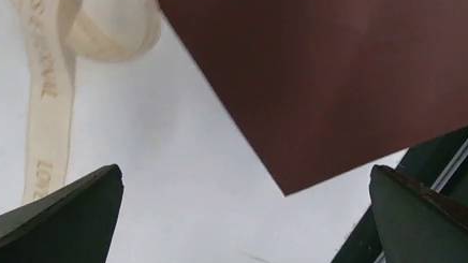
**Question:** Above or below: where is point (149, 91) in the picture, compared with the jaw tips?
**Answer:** Above

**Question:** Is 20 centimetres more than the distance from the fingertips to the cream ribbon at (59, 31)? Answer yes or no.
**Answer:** Yes

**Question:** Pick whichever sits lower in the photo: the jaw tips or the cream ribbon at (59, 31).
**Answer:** The jaw tips

